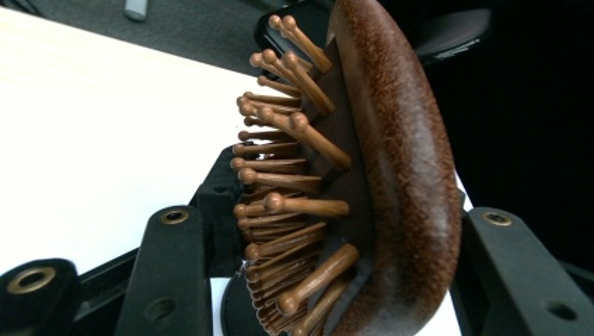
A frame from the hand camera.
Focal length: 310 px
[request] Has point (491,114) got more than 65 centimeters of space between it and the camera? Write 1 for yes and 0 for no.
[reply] 1
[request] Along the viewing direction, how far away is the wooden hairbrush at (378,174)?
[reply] ~5.9 centimeters
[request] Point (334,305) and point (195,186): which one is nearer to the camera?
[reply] point (334,305)
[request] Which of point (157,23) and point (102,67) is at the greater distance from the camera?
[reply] point (157,23)
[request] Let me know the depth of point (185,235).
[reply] ~7.0 centimeters
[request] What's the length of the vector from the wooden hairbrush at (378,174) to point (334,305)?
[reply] ~3.5 centimeters
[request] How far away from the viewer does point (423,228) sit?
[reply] ~5.3 centimeters
